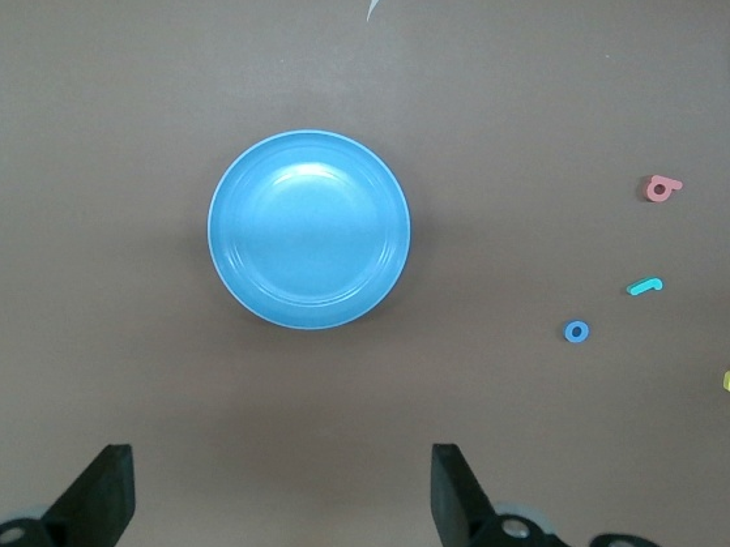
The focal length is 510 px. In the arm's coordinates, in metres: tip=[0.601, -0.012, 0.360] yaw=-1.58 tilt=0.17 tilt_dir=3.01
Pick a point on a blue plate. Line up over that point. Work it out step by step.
Blue plate: pixel (310, 225)
Going straight down, the gripper lands at: (313, 235)
Offset right in the picture ~ -0.002 m
Offset up in the picture ~ 0.010 m
Picture right, in the arm's axes = (cos(yaw), sin(yaw)) = (cos(-1.58), sin(-1.58)) = (-0.009, -1.000)
Picture up, in the arm's axes = (-sin(yaw), cos(yaw)) = (1.000, -0.009)
Move = offset right * picture right + offset up * picture up = -0.002 * (-0.009, -1.000) + 0.010 * (1.000, -0.009) = (0.010, 0.002) m
Target = tip + move = (0.601, -0.012) + (0.010, 0.002) = (0.611, -0.010) m
Length of the move = sqrt(0.010**2 + 0.002**2) = 0.010 m
Lined up already (within 0.02 m)? 0.010 < 0.02, so yes
